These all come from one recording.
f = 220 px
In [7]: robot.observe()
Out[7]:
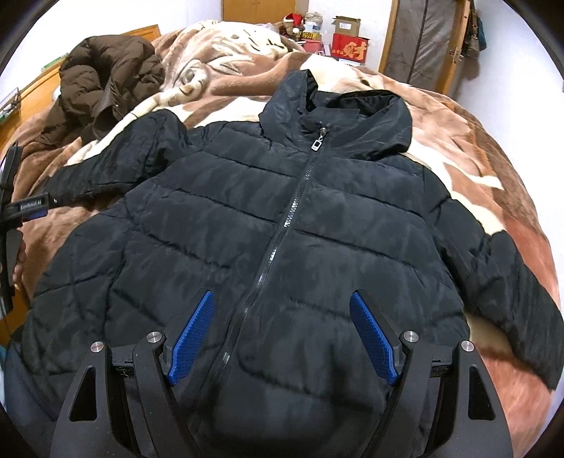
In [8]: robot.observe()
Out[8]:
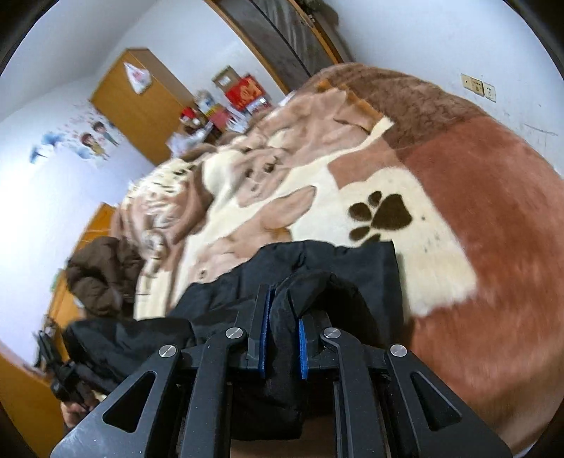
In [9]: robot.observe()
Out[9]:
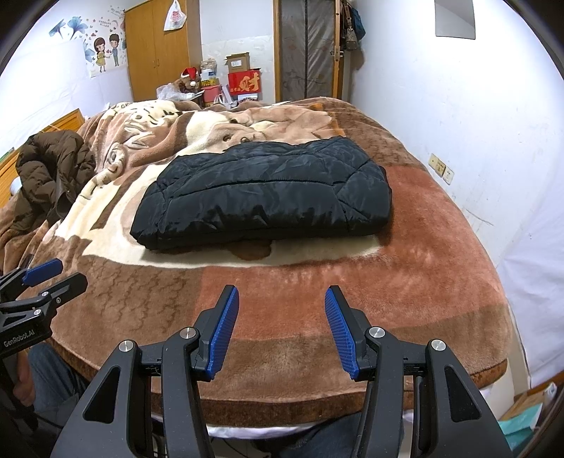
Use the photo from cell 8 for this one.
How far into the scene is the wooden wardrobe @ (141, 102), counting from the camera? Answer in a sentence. The photo places the wooden wardrobe @ (141, 102) at a depth of 1686 millimetres.
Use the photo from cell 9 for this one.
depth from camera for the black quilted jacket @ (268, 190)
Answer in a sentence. The photo places the black quilted jacket @ (268, 190) at a depth of 342 millimetres.
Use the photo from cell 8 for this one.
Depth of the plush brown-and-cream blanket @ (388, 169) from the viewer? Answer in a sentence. The range from the camera to the plush brown-and-cream blanket @ (388, 169) is 358 millimetres.
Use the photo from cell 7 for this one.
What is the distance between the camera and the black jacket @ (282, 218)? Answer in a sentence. The distance from the camera to the black jacket @ (282, 218) is 246 millimetres.
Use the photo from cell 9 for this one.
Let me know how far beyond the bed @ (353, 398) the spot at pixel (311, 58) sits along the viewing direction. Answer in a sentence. The depth gap between the bed @ (353, 398) and the farther spot at pixel (311, 58) is 2049 millimetres.
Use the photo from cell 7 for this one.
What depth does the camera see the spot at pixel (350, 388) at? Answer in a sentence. The spot at pixel (350, 388) lies at roughly 134 millimetres from the camera.
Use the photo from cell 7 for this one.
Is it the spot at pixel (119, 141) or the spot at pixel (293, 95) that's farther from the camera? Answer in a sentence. Looking at the spot at pixel (119, 141) and the spot at pixel (293, 95), the one further back is the spot at pixel (293, 95).
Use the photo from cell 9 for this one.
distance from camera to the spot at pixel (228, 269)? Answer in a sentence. The spot at pixel (228, 269) is at a depth of 371 millimetres.
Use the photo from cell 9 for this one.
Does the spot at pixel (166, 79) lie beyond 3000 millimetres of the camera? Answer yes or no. No.
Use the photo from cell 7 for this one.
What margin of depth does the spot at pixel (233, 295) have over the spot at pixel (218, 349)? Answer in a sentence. The depth of the spot at pixel (233, 295) minus the depth of the spot at pixel (218, 349) comes out to 31 millimetres.
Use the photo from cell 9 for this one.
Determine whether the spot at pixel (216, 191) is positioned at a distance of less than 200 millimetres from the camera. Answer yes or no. No.
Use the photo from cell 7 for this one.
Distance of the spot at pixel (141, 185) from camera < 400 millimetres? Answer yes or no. Yes.
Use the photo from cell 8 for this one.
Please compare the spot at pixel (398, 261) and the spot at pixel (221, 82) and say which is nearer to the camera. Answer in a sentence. Of the spot at pixel (398, 261) and the spot at pixel (221, 82), the lower depth value goes to the spot at pixel (398, 261).
